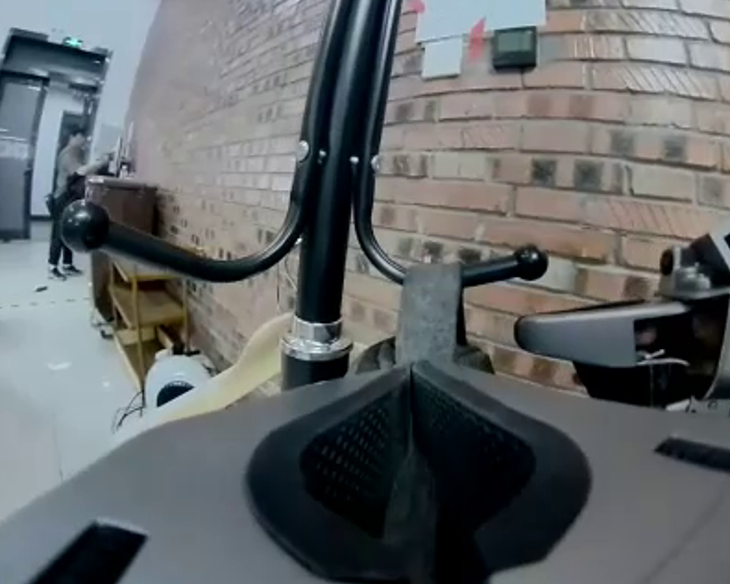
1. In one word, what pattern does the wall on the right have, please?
Brick
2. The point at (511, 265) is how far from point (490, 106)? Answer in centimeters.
about 44.2 centimetres
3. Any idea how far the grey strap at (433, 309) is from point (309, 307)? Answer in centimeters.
about 8.2 centimetres
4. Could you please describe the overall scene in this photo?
The photo shows an indoor space with a large wall running along the right side and a pale, shiny floor on the left. In the foreground is a dark grey surface with a black mesh-like recess, and behind it stands a black upright post with curved arms ending in round knobs. A person is standing in the background on the left, near a brown cabinet and a doorway.
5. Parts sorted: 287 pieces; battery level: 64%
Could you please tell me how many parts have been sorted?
287 pieces
